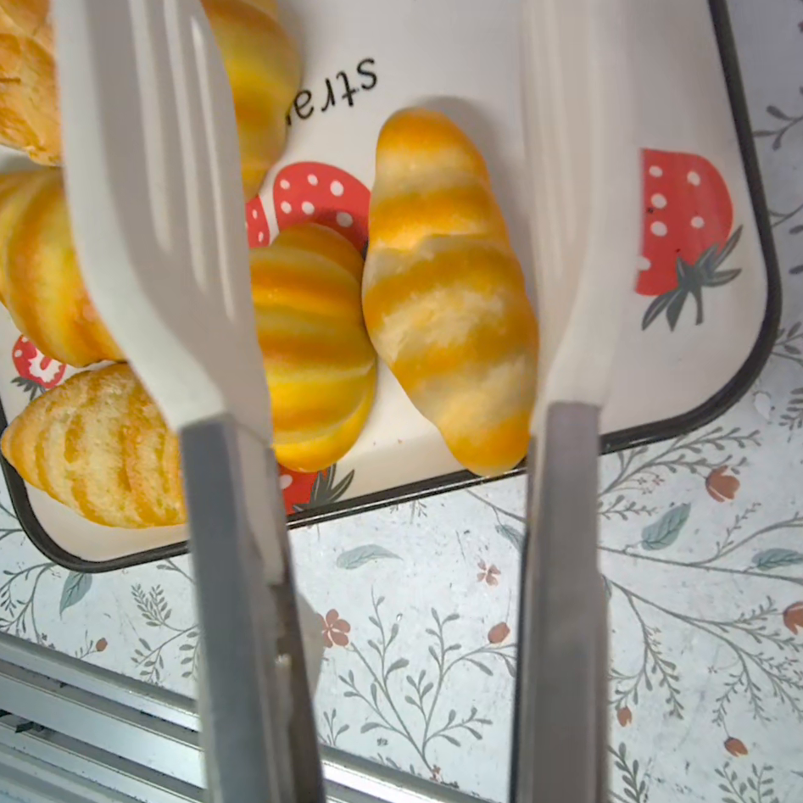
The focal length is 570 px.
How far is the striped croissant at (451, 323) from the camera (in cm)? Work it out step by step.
Real span ≈ 12.9 cm
Edge pixels: (393, 116), (494, 474)
Span in the image = √((494 - 393)² + (474 - 116)²) = 372 px
Depth = focal length × real span / span in the image = 570 × 12.9 / 372 = 19.8 cm
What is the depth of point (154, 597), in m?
0.295
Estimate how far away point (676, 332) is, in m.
0.216
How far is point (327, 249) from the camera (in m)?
0.225
